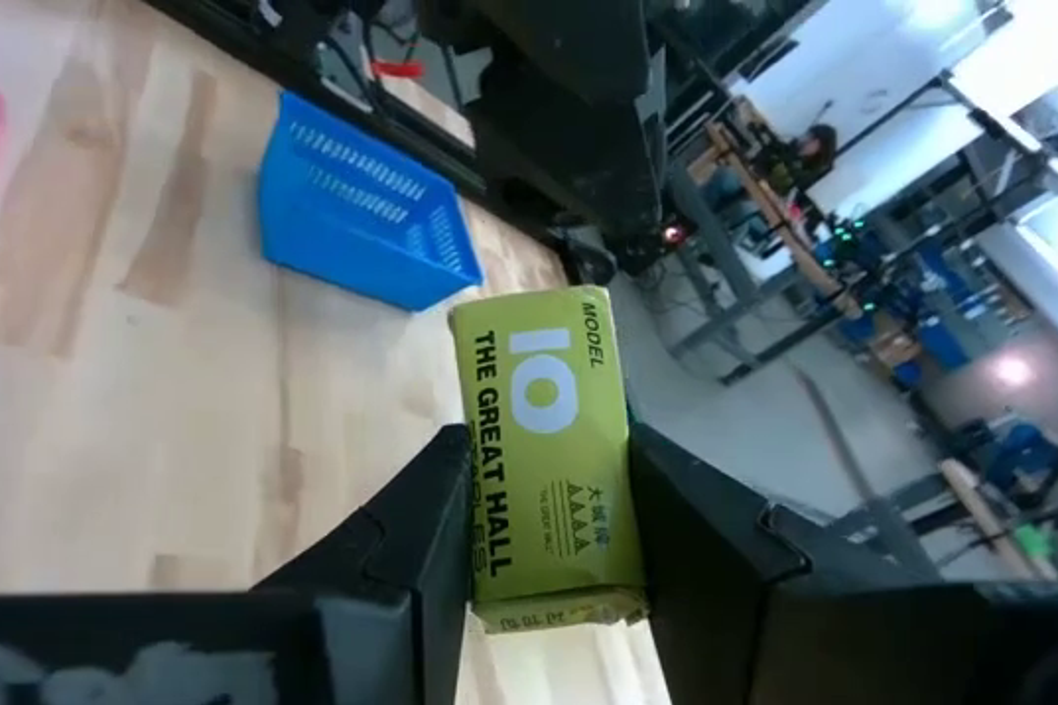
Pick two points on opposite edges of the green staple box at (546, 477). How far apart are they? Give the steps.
Real span ~ 5.2 cm
Edges: (529, 294), (561, 625)
Span in the image = sqrt((561 - 529)**2 + (625 - 294)**2) = 333 px
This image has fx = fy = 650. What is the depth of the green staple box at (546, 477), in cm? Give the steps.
Distance = focal length * real span / span in the image = 650 * 5.2 / 333 = 10.2 cm
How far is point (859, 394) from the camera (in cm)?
462.0
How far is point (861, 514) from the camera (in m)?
2.92
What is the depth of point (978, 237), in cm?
424.2
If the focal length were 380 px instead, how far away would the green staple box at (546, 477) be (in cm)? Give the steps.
Distance = focal length * real span / span in the image = 380 * 5.2 / 333 = 5.9 cm
